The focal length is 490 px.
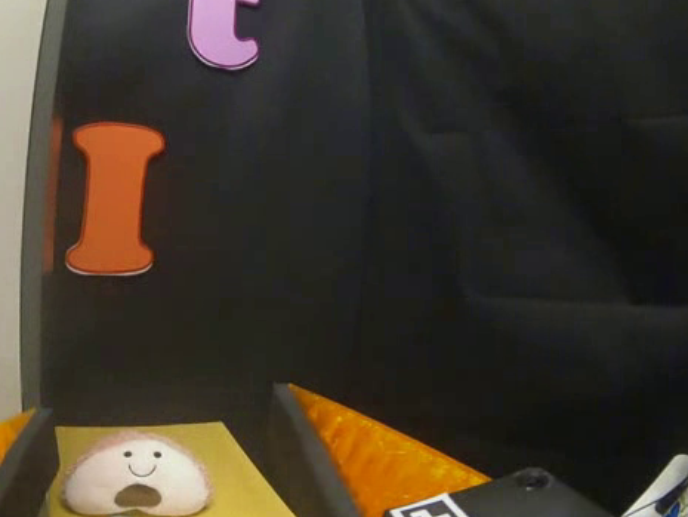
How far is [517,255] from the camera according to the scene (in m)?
0.893

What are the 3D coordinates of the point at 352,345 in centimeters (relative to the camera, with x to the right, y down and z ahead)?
(3.1, 23.5, 113.4)

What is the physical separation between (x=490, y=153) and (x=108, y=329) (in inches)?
33.74

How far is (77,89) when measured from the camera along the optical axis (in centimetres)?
72.5

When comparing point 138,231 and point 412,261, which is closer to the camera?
point 138,231

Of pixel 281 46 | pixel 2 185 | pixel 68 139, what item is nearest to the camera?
pixel 2 185

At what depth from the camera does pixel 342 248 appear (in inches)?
42.25

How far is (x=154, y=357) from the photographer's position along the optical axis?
0.890 metres

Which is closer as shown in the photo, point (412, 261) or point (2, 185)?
point (2, 185)

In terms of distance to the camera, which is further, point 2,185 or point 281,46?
point 281,46

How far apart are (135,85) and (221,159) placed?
9.53 inches

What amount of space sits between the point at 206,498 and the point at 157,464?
0.406ft

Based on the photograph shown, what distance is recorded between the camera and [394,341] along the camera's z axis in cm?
106.4

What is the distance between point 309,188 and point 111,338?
1.785 ft

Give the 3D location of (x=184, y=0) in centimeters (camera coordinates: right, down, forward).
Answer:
(-29.2, -61.4, 81.8)

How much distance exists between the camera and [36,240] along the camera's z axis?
32.4cm

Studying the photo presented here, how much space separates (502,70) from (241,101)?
56.6 cm

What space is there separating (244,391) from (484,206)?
66.8 centimetres

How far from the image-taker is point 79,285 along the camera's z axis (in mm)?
782

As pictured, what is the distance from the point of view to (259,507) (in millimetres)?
705

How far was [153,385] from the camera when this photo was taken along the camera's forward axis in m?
0.899

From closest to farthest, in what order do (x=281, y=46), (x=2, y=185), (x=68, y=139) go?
(x=2, y=185) → (x=68, y=139) → (x=281, y=46)

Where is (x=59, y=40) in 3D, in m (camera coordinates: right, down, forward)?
(-0.223, -0.208, 0.301)
